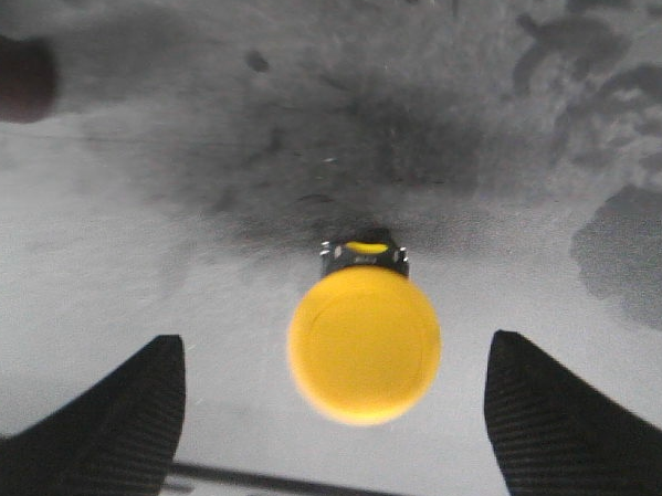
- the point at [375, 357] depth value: 5.3 in
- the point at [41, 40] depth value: 7.9 in
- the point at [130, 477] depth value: 3.6 in
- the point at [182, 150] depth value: 8.1 in
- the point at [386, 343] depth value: 5.2 in
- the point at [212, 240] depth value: 8.2 in
